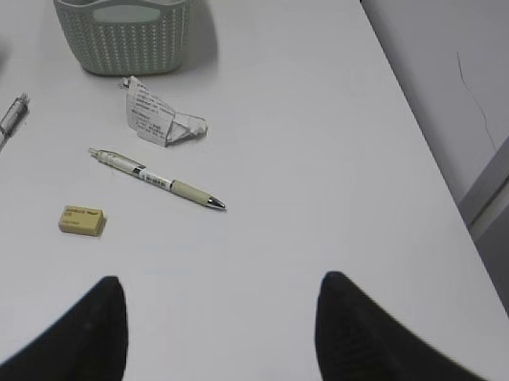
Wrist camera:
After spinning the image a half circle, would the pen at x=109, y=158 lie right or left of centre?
right

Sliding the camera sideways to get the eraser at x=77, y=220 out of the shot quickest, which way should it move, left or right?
right

